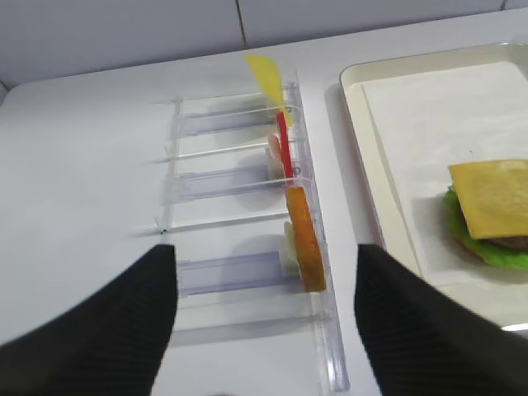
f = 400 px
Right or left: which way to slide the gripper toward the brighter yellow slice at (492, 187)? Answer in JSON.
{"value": "right"}
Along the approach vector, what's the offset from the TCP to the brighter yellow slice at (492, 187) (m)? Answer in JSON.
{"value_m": 0.246}
